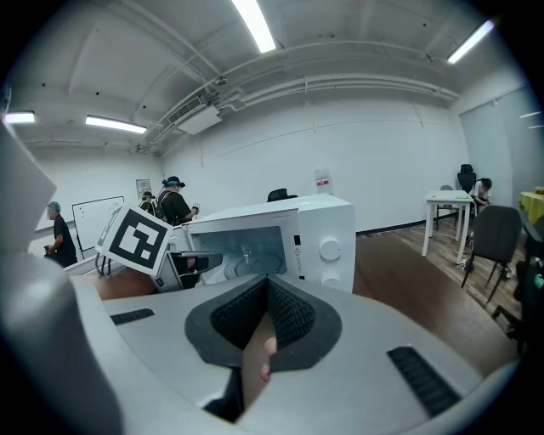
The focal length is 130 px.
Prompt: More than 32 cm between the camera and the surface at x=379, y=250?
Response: Yes

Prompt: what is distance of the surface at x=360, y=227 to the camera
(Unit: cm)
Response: Roughly 213 cm

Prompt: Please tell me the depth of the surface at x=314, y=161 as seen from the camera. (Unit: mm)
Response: Roughly 2140 mm

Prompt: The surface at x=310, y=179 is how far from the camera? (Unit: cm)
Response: Roughly 222 cm

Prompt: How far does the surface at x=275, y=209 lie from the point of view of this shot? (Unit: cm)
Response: Roughly 28 cm

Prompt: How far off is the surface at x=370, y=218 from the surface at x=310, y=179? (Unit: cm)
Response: Roughly 136 cm

